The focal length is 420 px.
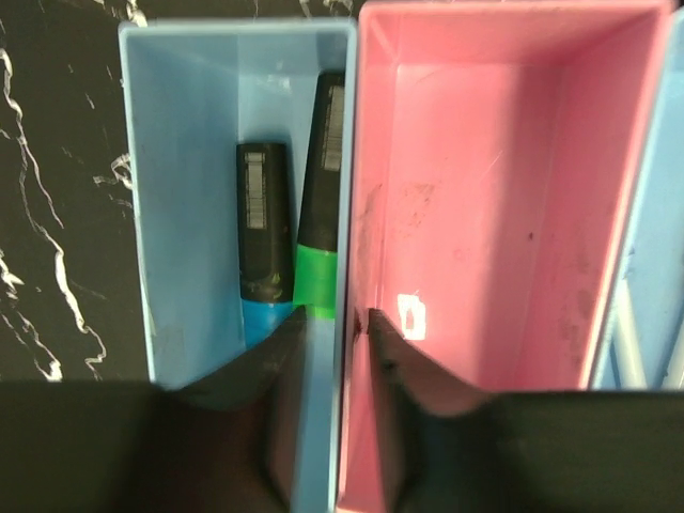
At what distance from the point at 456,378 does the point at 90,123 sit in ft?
0.721

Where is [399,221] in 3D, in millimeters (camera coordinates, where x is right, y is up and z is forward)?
(26, 18, 193)

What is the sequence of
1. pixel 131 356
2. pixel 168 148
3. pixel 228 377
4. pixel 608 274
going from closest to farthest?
1. pixel 228 377
2. pixel 608 274
3. pixel 168 148
4. pixel 131 356

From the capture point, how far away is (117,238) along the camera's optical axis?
0.226 m

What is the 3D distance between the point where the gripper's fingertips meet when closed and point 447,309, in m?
0.072

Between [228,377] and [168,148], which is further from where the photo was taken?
[168,148]

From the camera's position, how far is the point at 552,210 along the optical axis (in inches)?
6.67

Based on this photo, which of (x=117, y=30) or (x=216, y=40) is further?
(x=117, y=30)

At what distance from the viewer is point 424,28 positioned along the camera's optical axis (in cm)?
12.8

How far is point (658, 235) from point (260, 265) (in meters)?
0.171

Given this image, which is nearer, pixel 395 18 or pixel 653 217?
pixel 395 18

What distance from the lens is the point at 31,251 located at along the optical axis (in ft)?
0.783

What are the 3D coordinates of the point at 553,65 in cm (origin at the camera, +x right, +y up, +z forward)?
(8.3, 7.7, 16.4)

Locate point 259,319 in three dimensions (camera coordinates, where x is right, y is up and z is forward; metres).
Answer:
(-0.041, -0.029, 0.204)

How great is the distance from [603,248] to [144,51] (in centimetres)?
16.1

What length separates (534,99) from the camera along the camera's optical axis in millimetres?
169

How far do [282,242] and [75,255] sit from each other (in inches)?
5.14

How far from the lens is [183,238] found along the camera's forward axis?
0.573 feet

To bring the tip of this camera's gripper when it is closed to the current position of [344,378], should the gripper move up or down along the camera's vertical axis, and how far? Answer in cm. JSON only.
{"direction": "down", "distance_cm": 2.1}

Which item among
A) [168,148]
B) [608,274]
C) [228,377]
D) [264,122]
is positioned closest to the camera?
[228,377]

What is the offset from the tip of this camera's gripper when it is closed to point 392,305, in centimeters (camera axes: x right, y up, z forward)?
(2.6, -0.3, 5.5)

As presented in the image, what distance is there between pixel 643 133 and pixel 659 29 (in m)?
0.025

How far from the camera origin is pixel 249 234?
7.62 inches

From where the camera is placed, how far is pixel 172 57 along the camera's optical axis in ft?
0.498

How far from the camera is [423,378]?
83 mm

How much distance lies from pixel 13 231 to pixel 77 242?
1.67 inches

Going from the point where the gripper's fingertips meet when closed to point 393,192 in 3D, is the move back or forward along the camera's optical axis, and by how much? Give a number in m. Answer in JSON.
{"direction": "forward", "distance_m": 0.041}
